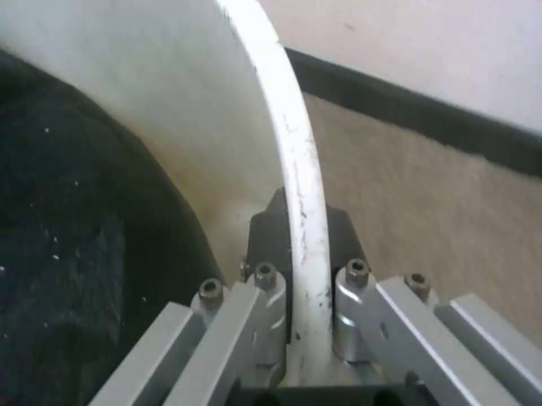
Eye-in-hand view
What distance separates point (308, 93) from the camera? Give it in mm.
Around 408 mm.
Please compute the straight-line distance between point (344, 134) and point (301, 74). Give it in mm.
~91 mm
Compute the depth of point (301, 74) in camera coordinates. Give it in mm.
403 mm, roughly.
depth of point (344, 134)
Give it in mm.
Depth: 388 mm.
